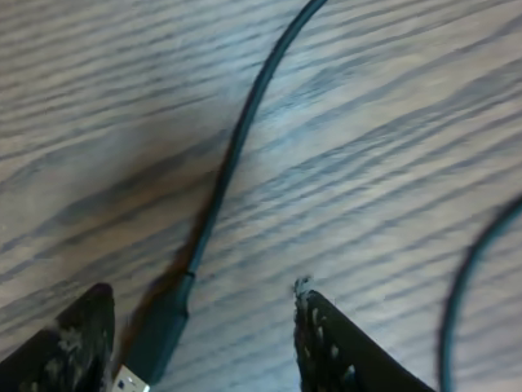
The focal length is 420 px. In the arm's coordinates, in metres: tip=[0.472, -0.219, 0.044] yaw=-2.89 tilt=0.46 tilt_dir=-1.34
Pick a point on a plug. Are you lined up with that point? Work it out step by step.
Plug: pixel (160, 334)
Spot straight below the gripper: (207, 258)
Error right in the picture ≈ -0.015 m
Error up in the picture ≈ -0.024 m
Picture right, in the arm's axes = (cos(yaw), sin(yaw)) = (cos(-2.89), sin(-2.89)) = (-0.969, -0.249)
Picture up, in the arm's axes = (-sin(yaw), cos(yaw)) = (0.249, -0.969)
Move = error right · picture right + error up · picture up = -0.015 · (-0.969, -0.249) + (-0.024) · (0.249, -0.969) = (0.009, 0.027) m
New position = tip + move = (0.472, -0.219) + (0.009, 0.027) = (0.481, -0.192) m
Length of the move = √(0.009² + 0.027²) = 0.028 m
Lined up (within 0.02 m)? 0.028 ≥ 0.02, so no
